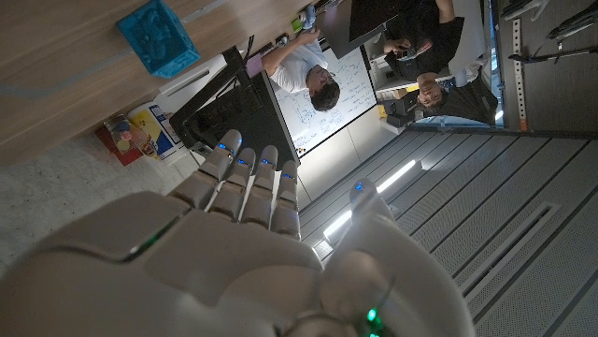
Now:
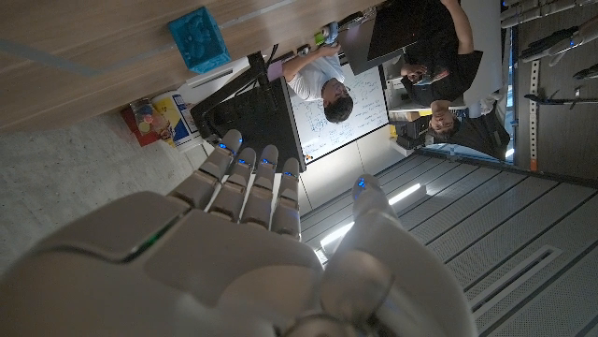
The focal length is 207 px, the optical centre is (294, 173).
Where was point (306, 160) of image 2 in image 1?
[299, 153]
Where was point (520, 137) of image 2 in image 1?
[508, 99]
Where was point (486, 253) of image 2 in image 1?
[487, 218]
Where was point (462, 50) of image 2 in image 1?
[444, 18]
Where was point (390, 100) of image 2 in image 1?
[375, 80]
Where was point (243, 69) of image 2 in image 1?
[220, 69]
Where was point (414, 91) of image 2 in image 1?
[399, 67]
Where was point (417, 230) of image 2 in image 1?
[417, 206]
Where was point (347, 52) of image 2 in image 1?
[327, 37]
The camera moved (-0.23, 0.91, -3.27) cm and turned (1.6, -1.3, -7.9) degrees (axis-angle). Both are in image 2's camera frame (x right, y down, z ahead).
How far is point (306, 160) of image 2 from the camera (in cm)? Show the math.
Match in image 1: (299, 153)
Lens distortion: small
Without the rotation = (299, 153) rotated by (-1.6, 1.3, 7.9) degrees = (306, 160)
Shift in x = 306 − 306 = 0 px, too small to triangulate
Depth ≈ 232.3 cm
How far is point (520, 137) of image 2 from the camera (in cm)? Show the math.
Match in image 1: (508, 99)
Lens distortion: small
Without the rotation = (508, 99) rotated by (-1.6, 1.3, 7.9) degrees = (524, 135)
Shift in x = 524 − 520 = 4 px, too small to triangulate
Depth ≈ 192.3 cm
